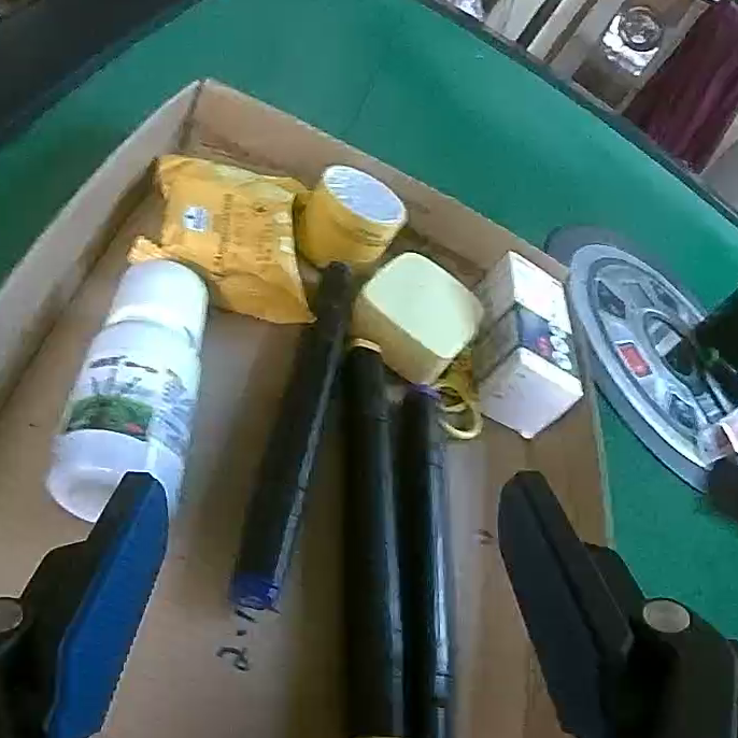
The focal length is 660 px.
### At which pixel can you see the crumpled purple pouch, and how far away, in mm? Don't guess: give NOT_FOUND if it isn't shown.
NOT_FOUND

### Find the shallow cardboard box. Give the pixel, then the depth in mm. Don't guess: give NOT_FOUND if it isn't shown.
(2, 517), 151 mm

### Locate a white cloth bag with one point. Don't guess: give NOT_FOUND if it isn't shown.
NOT_FOUND

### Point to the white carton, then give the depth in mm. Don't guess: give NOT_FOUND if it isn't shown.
(535, 343), 252 mm

